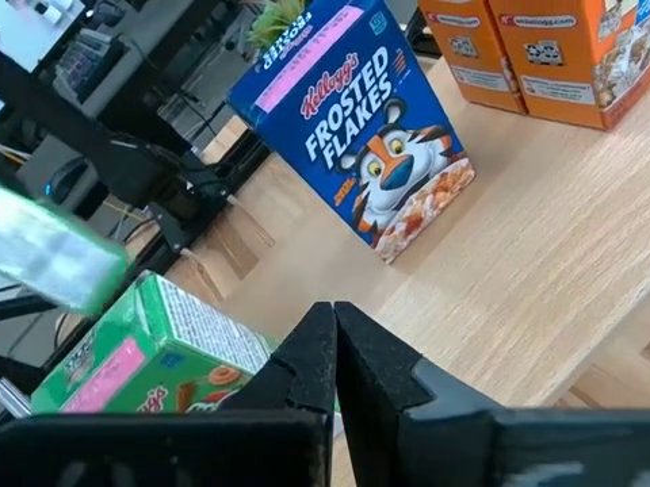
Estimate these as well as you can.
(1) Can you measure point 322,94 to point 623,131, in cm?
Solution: The direct distance between point 322,94 and point 623,131 works out to 14.9 centimeters.
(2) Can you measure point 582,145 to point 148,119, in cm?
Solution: The direct distance between point 582,145 and point 148,119 works out to 86.3 centimeters.
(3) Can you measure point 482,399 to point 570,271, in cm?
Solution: The direct distance between point 482,399 and point 570,271 works out to 16.2 centimeters.
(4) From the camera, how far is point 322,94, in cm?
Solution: In this image, the depth of point 322,94 is roughly 18.1 centimeters.
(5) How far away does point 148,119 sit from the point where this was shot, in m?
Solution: From the lens, point 148,119 is about 0.899 meters away.
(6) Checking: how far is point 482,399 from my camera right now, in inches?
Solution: Looking through the camera, point 482,399 is about 2.5 inches away.
